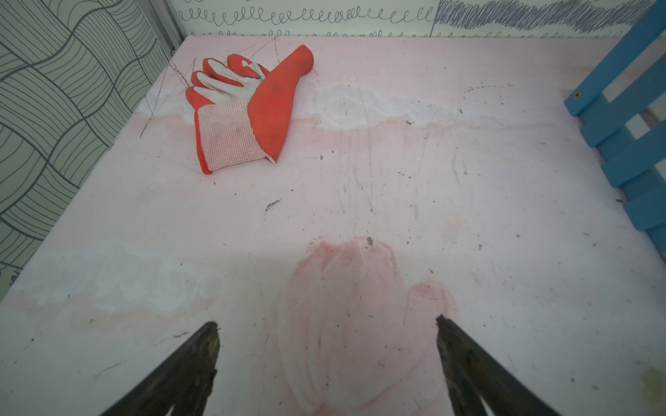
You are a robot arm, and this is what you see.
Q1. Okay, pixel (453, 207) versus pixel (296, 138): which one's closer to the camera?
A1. Of the two, pixel (453, 207) and pixel (296, 138), the one nearest the camera is pixel (453, 207).

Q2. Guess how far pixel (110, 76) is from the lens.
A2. Judging by eye, pixel (110, 76) is 285 millimetres from the camera.

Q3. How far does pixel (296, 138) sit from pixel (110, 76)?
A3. Taking depth into account, pixel (110, 76) and pixel (296, 138) are 257 millimetres apart.

